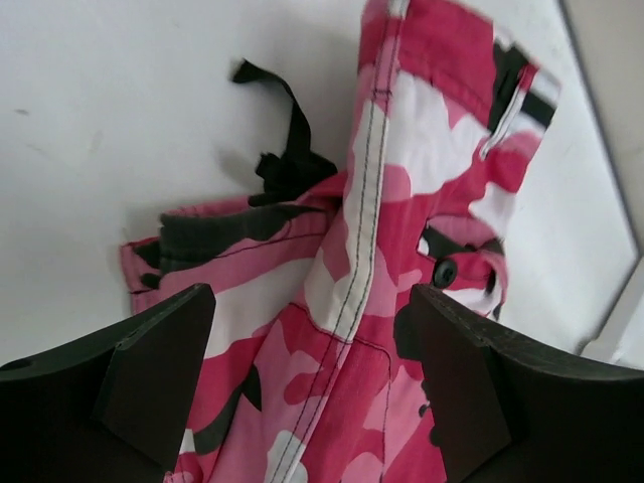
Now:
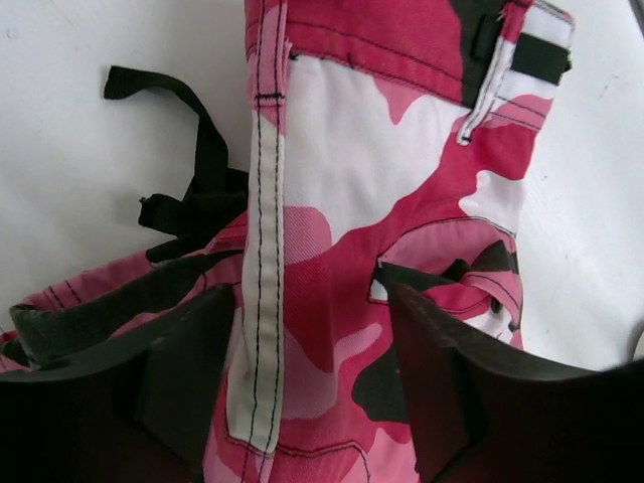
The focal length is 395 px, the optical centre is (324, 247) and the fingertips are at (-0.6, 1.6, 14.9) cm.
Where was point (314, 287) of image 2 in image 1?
[396, 224]
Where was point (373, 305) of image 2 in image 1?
[418, 255]
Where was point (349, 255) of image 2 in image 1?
[414, 210]
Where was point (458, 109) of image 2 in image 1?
[484, 130]
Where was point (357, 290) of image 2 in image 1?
[412, 240]
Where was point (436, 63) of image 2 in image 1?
[479, 95]
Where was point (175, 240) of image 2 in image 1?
[267, 194]
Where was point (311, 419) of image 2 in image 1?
[383, 317]
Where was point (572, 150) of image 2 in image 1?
[543, 189]
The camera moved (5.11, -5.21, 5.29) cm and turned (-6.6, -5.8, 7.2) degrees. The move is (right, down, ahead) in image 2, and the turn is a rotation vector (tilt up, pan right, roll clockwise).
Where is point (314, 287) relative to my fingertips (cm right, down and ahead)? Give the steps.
Match in image 1: (396, 224)
Lens distortion: small
With the camera's turn undone = (396, 224) rotated by (6.6, 5.8, -7.2) degrees = (433, 165)
Shift in y = 165 - 287 = -122 px
Pixels from centre = 165 - 247 = -82 px
Depth = (focal length * move down - pixels from centre * move ahead) / shift = (395 * (-5.21) - (-82) * 5.29) / (-122) = (-2057.95 - (-433.78)) / (-122) = -1624.17 / (-122) = 13.3 cm
Right of the camera = (x - centre x) * depth / focal length = (314 - 324) * 13.3 / 395 = -0.3 cm
Down from the camera = (y - centre y) * depth / focal length = (287 - 247) * 13.3 / 395 = 1.3 cm
Offset = (right, down, depth) - fingertips = (-0.3, 1.3, 13.3) - (-0.6, 1.6, 14.9) = (0.3, -0.3, -1.6) cm
Between the fingers? maybe
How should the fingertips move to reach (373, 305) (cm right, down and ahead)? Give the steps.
Match in image 1: (418, 255)
Lens distortion: small
With the camera's turn undone = (418, 255) rotated by (6.6, 5.8, -7.2) degrees = (459, 194)
Shift in y = 194 - 305 = -111 px
Pixels from centre = 194 - 247 = -53 px
Depth = (focal length * move down - pixels from centre * move ahead) / shift = (395 * (-5.21) - (-53) * 5.29) / (-111) = (-2057.95 - (-280.37)) / (-111) = -1777.58 / (-111) = 16.0 cm
Right of the camera = (x - centre x) * depth / focal length = (373 - 324) * 16.0 / 395 = 2.0 cm
Down from the camera = (y - centre y) * depth / focal length = (305 - 247) * 16.0 / 395 = 2.3 cm
Offset = (right, down, depth) - fingertips = (2.0, 2.3, 16.0) - (-0.6, 1.6, 14.9) = (2.6, 0.7, 1.1) cm
Between the fingers? maybe
